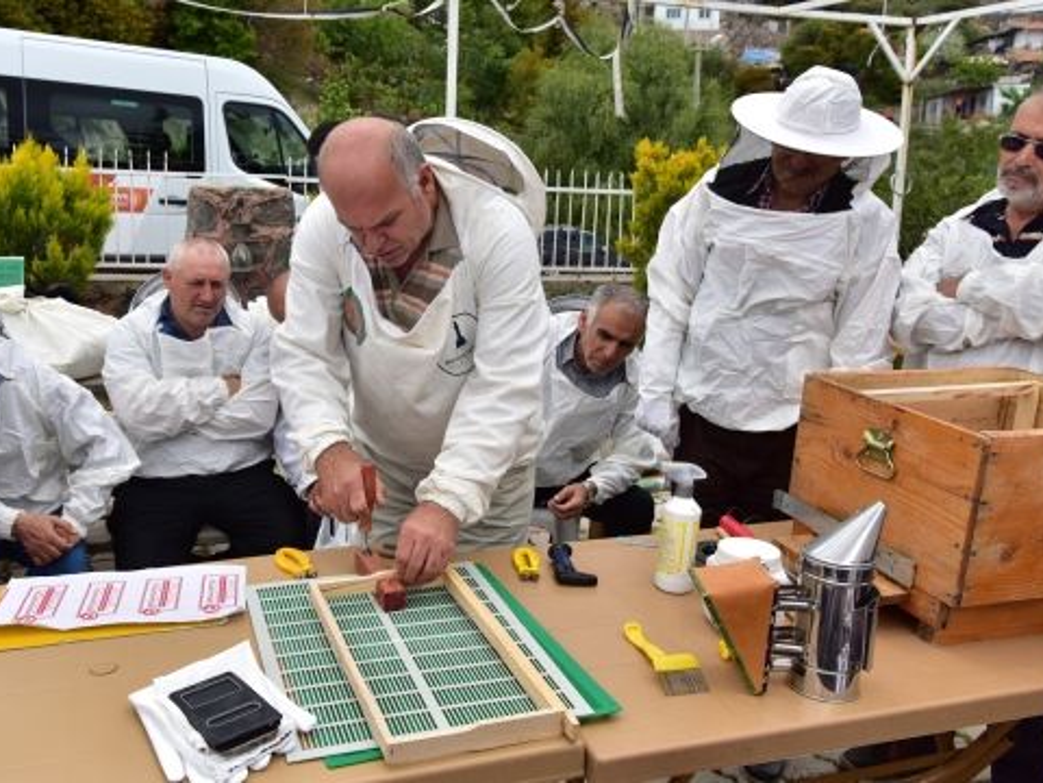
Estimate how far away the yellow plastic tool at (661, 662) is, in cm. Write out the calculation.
Edge pixels: (634, 621), (688, 694)
Actual size across the line of sight ≈ 14.5 cm
Size in the image = √((688 - 634)² + (694 - 621)²) = 91 px
Focal length ≈ 940 px
Depth = focal length · actual size / size in the image = 940 · 14.5 / 91 = 149.8 cm
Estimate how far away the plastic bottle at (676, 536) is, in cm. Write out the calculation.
Edge pixels: (685, 462), (670, 593)
Actual size across the line of sight ≈ 25.7 cm
Size in the image = √((685 - 670)² + (593 - 462)²) = 132 px
Depth = focal length · actual size / size in the image = 940 · 25.7 / 132 = 183.0 cm
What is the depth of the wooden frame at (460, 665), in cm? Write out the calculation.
Edge pixels: (310, 583), (575, 736)
Actual size across the line of sight ≈ 43.5 cm
Size in the image = √((575 - 310)² + (736 - 583)²) = 306 px
Depth = focal length · actual size / size in the image = 940 · 43.5 / 306 = 133.6 cm
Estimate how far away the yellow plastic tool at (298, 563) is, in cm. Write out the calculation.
Edge pixels: (274, 563), (313, 563)
Actual size across the line of sight ≈ 7.9 cm
Size in the image = 313 - 274 = 39 px
Depth = focal length · actual size / size in the image = 940 · 7.9 / 39 = 190.4 cm
